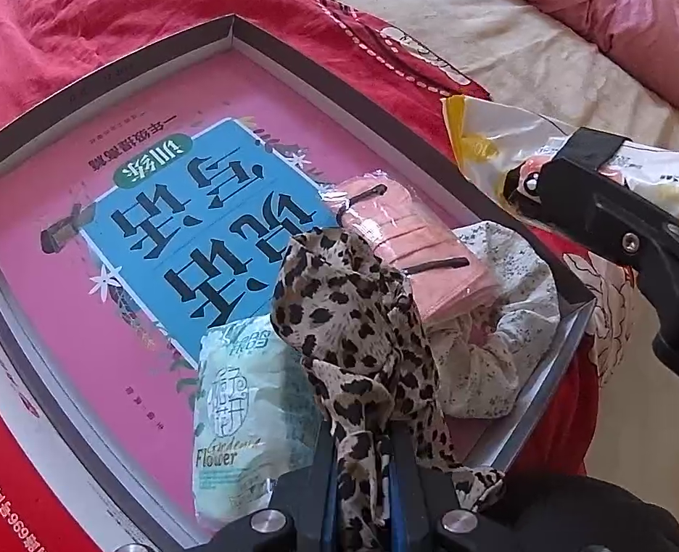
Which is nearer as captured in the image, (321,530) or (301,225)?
(321,530)

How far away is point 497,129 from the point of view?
5.81 inches

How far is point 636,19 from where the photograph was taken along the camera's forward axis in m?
0.422

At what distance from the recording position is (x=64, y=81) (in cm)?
25.6

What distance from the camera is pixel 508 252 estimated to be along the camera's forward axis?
0.729 ft

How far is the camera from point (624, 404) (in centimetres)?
78.5

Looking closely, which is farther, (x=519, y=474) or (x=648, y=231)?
(x=519, y=474)

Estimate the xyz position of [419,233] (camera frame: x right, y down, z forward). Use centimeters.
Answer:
(3.7, -2.0, 20.2)

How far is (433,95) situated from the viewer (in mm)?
305

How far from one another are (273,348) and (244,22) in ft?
0.788

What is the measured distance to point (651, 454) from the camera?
74.3 cm

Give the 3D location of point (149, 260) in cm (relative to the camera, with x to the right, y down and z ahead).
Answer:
(-9.3, -0.9, 20.5)

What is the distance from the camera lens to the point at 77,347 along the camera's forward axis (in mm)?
178

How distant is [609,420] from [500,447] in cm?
78.4

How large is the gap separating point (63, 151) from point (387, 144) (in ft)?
0.641

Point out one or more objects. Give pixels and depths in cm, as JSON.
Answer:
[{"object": "leopard-print scarf", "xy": [363, 335], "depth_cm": 11.6}, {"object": "shallow box", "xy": [95, 117], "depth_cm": 23.6}]

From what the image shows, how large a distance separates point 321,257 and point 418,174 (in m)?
0.152

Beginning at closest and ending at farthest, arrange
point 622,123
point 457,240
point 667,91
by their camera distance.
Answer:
point 457,240, point 622,123, point 667,91
